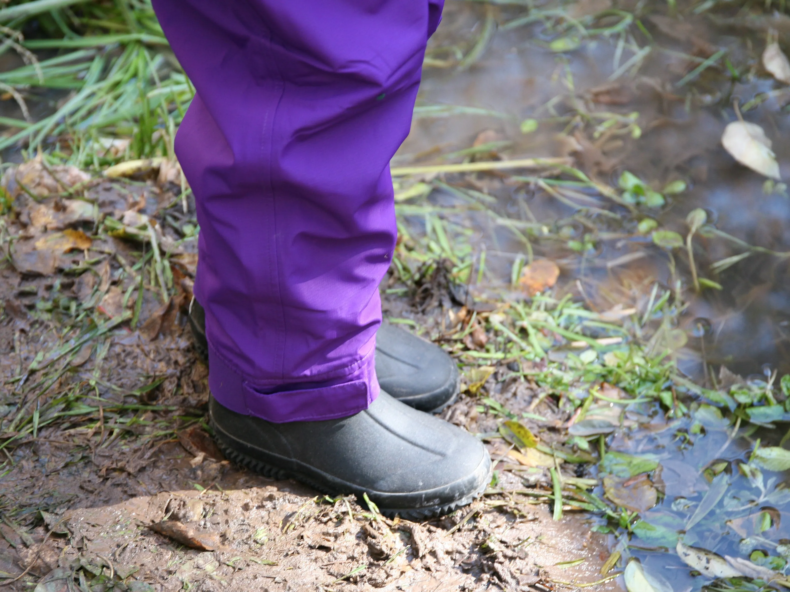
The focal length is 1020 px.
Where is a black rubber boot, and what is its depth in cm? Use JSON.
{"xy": [364, 455], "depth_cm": 73.6}
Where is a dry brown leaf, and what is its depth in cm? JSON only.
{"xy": [186, 535], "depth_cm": 68.3}
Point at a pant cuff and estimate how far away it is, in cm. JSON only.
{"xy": [295, 395], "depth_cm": 70.4}
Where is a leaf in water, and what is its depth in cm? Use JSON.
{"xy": [706, 562], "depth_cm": 72.9}
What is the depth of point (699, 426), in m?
0.824
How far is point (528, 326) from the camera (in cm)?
90.8
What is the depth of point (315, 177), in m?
0.620
